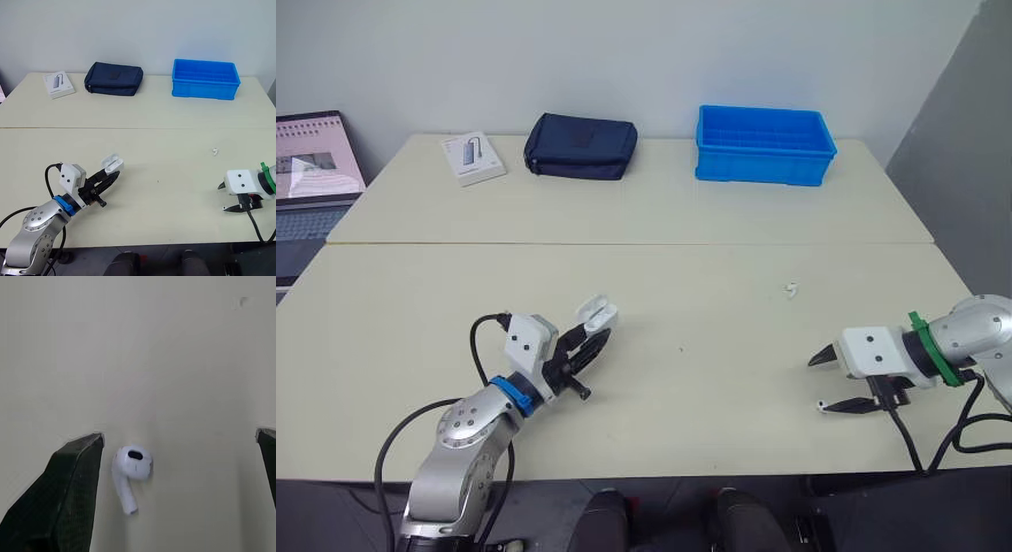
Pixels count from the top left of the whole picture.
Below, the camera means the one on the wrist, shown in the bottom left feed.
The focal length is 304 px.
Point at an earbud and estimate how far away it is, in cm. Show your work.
Position in the image: (131, 469)
Opposite edges: (132, 446), (132, 514)
Size in the image = 514 − 446 = 68 px
Actual size ≈ 3.0 cm
Depth = focal length × actual size / size in the image = 304 × 3.0 / 68 = 13.4 cm
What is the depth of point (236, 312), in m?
0.151
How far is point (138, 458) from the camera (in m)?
0.137
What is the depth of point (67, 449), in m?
0.081
